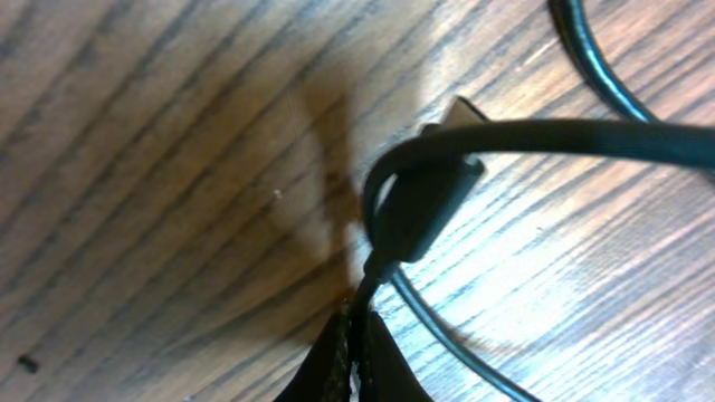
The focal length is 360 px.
is the camera less than 20 centimeters away from the point at column 127, row 195 -> Yes
How far is it from the point at column 469, row 356 over to the point at column 143, row 243? -> 8.7 centimeters
What's the camera depth reading for the point at column 469, row 356? -> 10.1 centimeters
What's the depth of the point at column 275, row 63 in this frame? -> 6.7 centimeters
How far does the point at column 250, row 121 lie from the point of view of this shot? -> 7.0 centimeters
From where this photo was taken, how far away is the point at column 143, row 243? -> 7.5 centimeters
How far back from the lens is the point at column 505, row 155? -> 8.2 centimeters
The point at column 97, row 237 — depth? -> 7.3 centimeters
